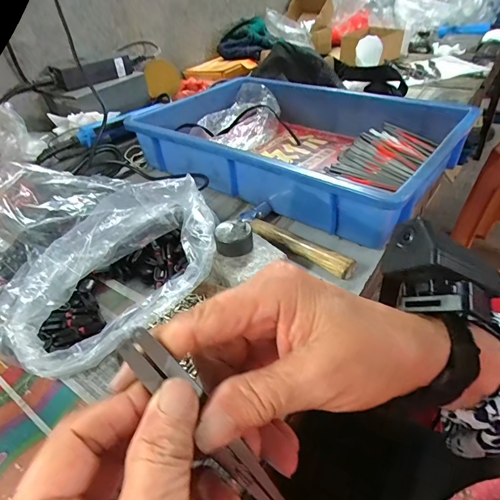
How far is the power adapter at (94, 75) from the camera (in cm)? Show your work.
Opposite edges: (56, 82), (132, 64)
Real size ≈ 13.6 cm
Size in pixels = √((132 − 56)² + (82 − 64)²) = 78 px
Focal length ≈ 370 px
Distance = focal length × real size / size in pixels = 370 × 13.6 / 78 = 64.5 cm
